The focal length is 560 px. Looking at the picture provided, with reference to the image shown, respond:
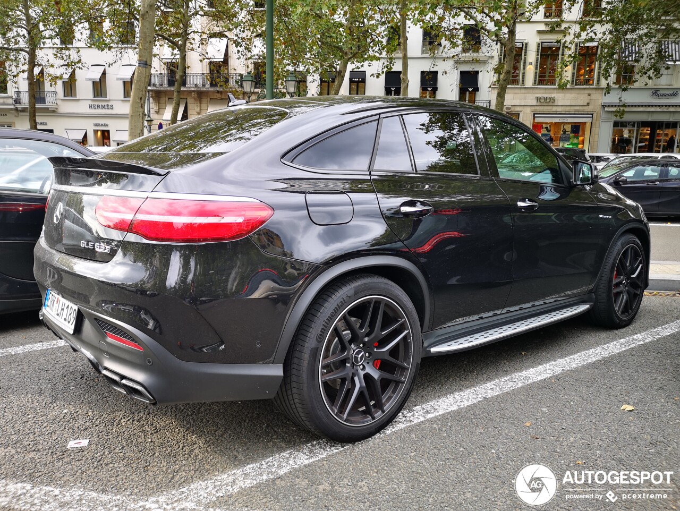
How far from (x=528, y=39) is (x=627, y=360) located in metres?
34.6

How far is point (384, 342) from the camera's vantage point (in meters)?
2.75

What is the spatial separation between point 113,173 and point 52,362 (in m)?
1.84

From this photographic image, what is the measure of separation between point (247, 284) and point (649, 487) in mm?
1859

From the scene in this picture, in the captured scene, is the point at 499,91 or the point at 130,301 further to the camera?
the point at 499,91

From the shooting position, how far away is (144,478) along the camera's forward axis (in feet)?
7.60

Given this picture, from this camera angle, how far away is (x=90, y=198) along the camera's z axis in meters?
2.41

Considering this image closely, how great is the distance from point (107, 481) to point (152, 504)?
0.92 ft

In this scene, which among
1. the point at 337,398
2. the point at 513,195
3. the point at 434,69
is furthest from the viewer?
the point at 434,69

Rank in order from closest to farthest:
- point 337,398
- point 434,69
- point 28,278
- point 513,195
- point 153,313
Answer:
point 153,313, point 337,398, point 513,195, point 28,278, point 434,69

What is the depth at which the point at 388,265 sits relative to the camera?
2660mm

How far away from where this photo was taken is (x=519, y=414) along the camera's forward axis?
2961 millimetres

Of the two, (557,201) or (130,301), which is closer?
(130,301)

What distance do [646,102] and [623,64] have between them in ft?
37.4

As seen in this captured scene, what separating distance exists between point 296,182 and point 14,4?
28.0 m

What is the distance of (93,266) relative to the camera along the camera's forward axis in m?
2.33

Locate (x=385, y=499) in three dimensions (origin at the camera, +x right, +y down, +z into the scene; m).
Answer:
(0.18, 0.96, 2.20)

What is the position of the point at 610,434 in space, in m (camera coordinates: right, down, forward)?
(1.33, 0.88, 2.74)

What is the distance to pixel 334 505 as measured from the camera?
7.08 ft

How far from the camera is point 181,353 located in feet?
7.23

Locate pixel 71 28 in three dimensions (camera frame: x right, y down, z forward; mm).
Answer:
(-11446, -9676, 23812)

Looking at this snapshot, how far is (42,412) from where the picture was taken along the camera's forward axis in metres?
2.89

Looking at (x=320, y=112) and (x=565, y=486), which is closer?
(x=565, y=486)
